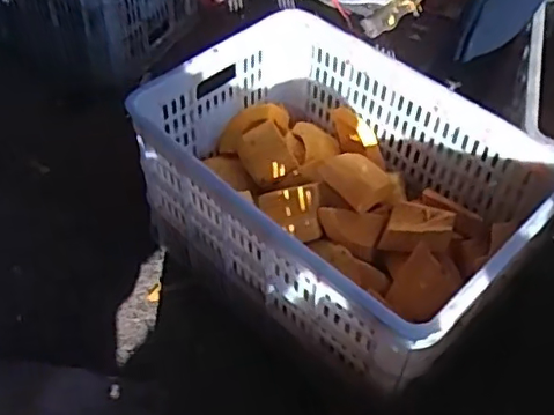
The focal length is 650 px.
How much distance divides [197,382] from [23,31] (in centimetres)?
89.6

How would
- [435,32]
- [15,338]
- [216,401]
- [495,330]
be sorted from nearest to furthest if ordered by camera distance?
[216,401] → [495,330] → [15,338] → [435,32]

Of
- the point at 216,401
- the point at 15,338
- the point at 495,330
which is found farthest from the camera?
the point at 15,338

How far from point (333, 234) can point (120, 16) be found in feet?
2.316

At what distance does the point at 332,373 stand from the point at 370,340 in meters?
0.168

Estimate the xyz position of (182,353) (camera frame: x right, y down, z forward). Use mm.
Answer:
(-139, 213, 965)

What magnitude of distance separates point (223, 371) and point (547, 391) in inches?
16.97

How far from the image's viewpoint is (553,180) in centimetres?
88.1

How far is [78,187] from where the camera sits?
1.277 metres

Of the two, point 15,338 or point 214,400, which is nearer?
point 214,400

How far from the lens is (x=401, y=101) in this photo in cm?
102.3

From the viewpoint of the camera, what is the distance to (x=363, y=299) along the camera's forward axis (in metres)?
0.721

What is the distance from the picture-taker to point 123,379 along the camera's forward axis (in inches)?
36.97

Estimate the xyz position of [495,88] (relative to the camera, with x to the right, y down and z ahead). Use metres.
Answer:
(0.402, -0.220, 1.214)

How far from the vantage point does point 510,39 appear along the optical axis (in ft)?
3.747

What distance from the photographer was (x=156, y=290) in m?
1.048

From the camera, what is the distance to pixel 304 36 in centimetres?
111.7

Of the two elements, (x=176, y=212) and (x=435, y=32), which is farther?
(x=435, y=32)

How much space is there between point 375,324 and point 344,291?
0.048m

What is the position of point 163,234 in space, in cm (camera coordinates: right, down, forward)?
(-18.6, 4.3, 106.8)

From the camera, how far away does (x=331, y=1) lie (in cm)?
121.6

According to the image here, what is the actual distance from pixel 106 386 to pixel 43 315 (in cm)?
46.2

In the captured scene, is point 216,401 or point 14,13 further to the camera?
point 14,13
